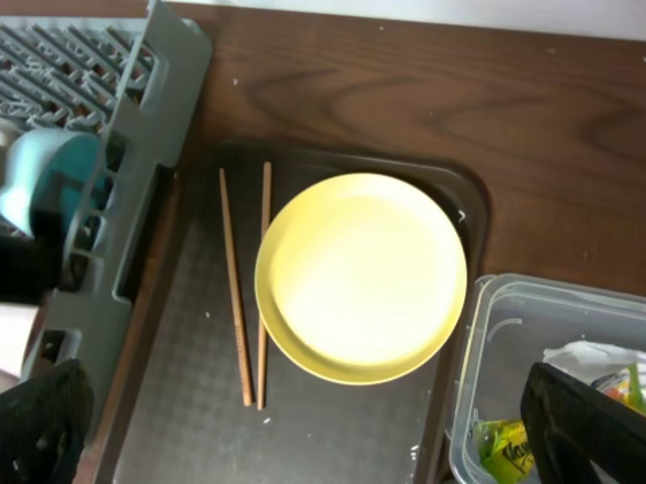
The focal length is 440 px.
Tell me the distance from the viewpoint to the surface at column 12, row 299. It's roughly 27.4 cm from the lens.
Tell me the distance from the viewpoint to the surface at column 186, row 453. Its depth is about 40.5 cm.
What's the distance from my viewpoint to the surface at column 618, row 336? The camera is 34.0 cm from the surface at column 618, row 336.
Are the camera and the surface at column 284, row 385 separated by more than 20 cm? yes
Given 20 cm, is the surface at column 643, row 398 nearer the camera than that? no
